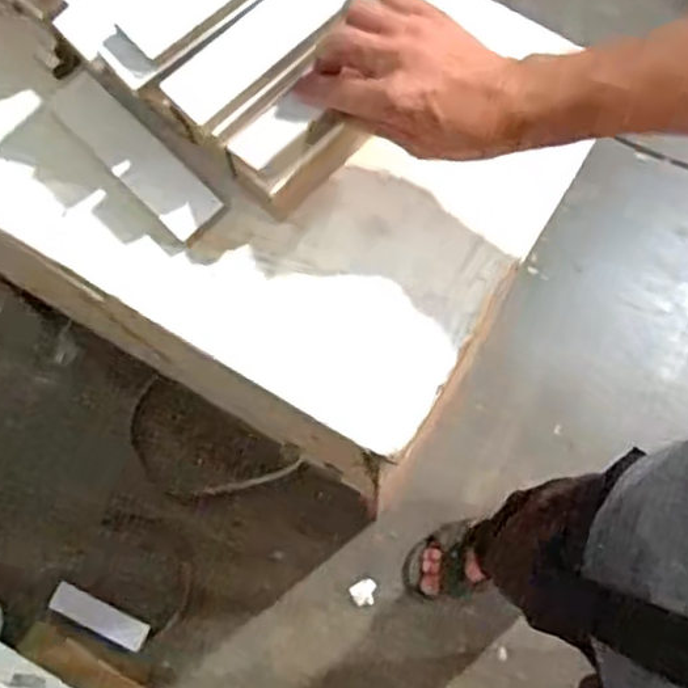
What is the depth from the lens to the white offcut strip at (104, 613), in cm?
122.9
